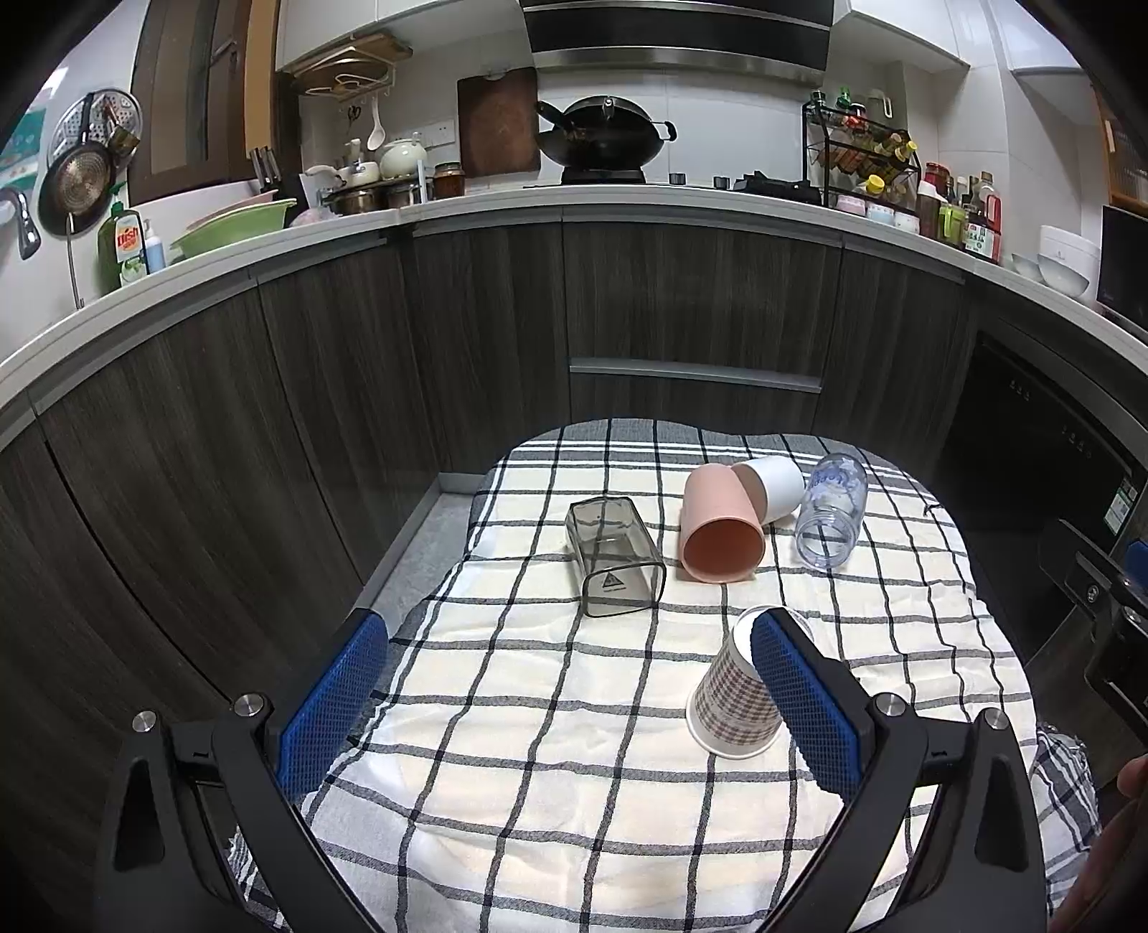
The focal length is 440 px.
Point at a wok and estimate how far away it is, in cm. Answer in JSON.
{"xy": [607, 137], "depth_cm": 78.9}
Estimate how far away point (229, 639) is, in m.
0.498
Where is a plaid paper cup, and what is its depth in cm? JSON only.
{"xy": [732, 700], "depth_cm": 22.5}
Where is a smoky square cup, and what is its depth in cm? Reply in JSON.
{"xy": [612, 557], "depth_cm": 33.8}
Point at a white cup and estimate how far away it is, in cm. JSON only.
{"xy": [773, 485], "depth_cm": 39.6}
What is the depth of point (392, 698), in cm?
28.8
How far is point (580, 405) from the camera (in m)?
1.048
